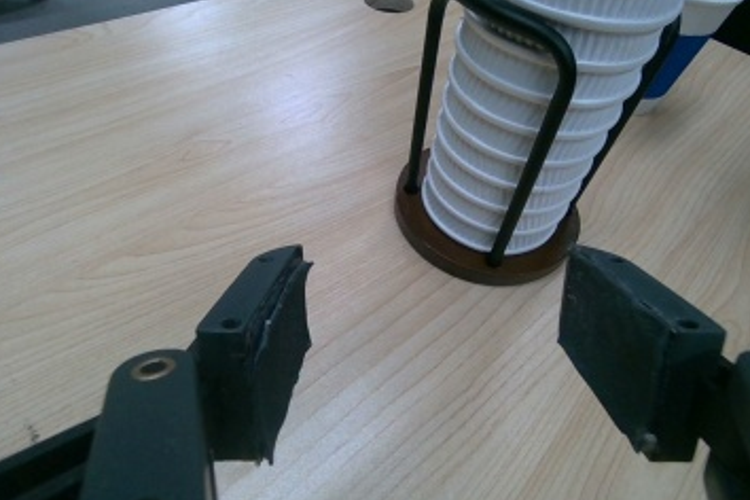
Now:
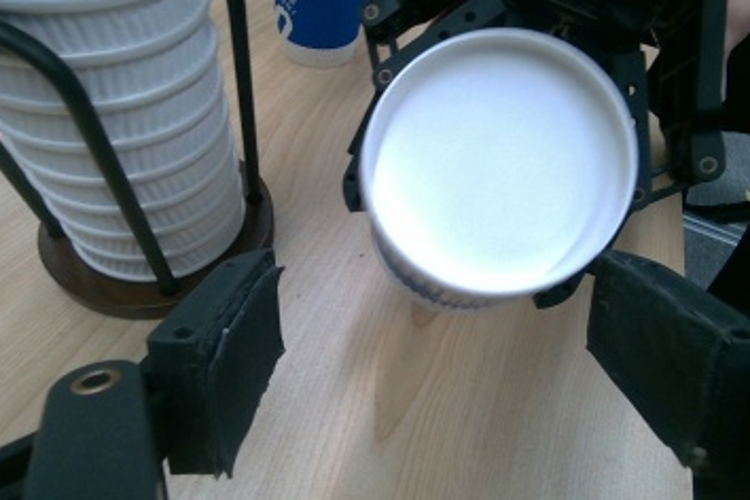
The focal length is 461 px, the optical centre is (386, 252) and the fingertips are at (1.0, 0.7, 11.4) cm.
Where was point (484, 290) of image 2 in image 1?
out of view
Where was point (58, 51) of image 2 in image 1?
[575, 58]
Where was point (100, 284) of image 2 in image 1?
[437, 239]
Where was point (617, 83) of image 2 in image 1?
out of view
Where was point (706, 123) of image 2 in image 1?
out of view
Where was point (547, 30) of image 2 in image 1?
out of view
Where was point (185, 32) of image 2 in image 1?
[640, 62]
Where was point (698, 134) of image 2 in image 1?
out of view
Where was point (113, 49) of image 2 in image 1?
[603, 63]
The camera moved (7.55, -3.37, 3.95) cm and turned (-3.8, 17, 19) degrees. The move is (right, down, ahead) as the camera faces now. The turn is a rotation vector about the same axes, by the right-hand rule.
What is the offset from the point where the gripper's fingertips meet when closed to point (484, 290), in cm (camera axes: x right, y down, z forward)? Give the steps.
Same point in image 1: out of view, so can't triangulate
Depth by eye ≈ 10.2 cm
Right of the camera = (x - centre x) × depth / focal length = (484 - 386) × 10.2 / 461 = 2.2 cm
Down from the camera = (y - centre y) × depth / focal length = (290 - 252) × 10.2 / 461 = 0.8 cm
Offset = (right, down, depth) - fingertips = (2.2, 0.8, 10.2) - (1.0, 0.7, 11.4) = (1.2, 0.1, -1.2) cm
Is that point where the fingertips would close? yes
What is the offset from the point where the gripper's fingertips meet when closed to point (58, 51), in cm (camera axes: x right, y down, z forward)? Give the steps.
Same point in image 1: (575, 58)
Lens distortion: small
With the camera's turn undone = (575, 58) rotated by (3.8, -17, -19) degrees = (360, 4)
Parallax in x = 360 - 58 = 302 px
Pixels from centre = 360 - 386 = -26 px
Depth = (focal length × move right - pixels from centre × move ahead) / parallax = (461 × 7.55 - (-26) × 3.95) / 302 = (3480.55 - (-102.7)) / 302 = 3583.25 / 302 = 11.9 cm
Right of the camera = (x - centre x) × depth / focal length = (58 - 386) × 11.9 / 461 = -8.5 cm
Down from the camera = (y - centre y) × depth / focal length = (51 - 252) × 11.9 / 461 = -5.2 cm
Offset = (right, down, depth) - fingertips = (-8.5, -5.2, 11.9) - (1.0, 0.7, 11.4) = (-9.5, -5.9, 0.5) cm
Is that point where the fingertips would close? no
